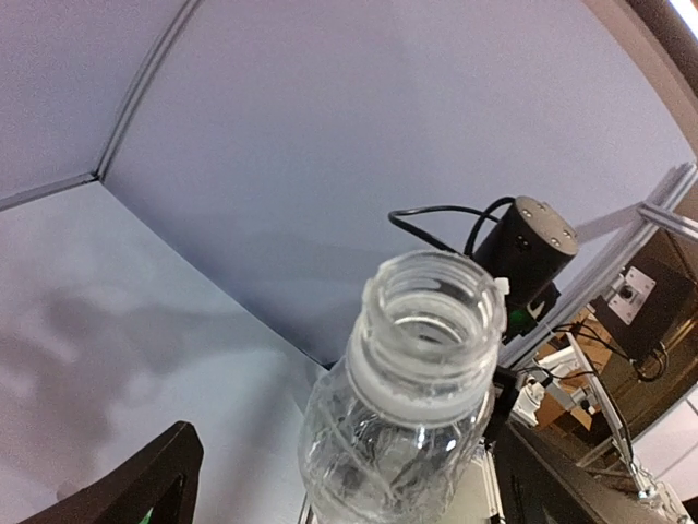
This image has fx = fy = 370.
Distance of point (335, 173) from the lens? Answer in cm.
Looks like 69.5 cm.
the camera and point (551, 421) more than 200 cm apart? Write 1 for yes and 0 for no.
1
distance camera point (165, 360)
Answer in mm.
519 mm.
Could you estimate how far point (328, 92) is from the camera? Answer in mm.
The depth is 646 mm.
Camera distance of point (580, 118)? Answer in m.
Depth: 0.590 m.
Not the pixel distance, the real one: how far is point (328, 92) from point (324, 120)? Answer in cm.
Around 5.5 cm.
